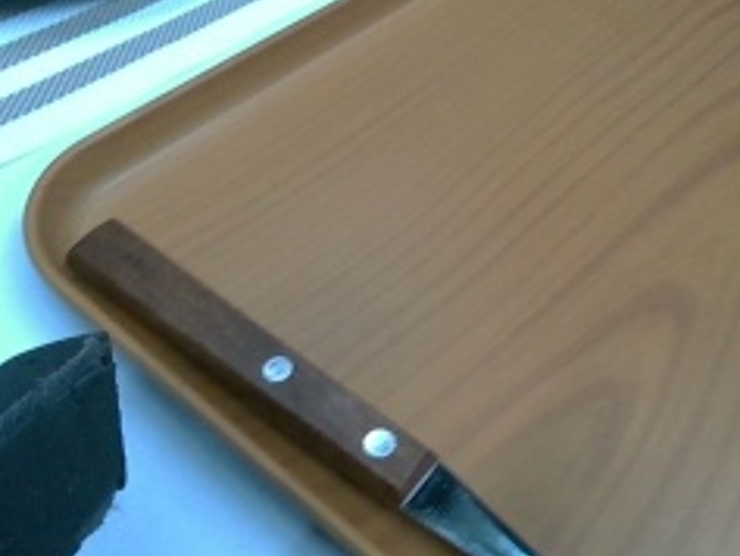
Operator: A crop window starts centred on the image; to move it farther from the brown wooden handle, should it slide right or left?
Robot: Right
Operator: If every pixel's x were replaced by width minus x, which side would the tray at pixel (613, 160) land on, right or left?
Robot: Left
Operator: Scanning this image left to right, as in English, would you reach the brown wooden handle before or after the centre?
Robot: Before
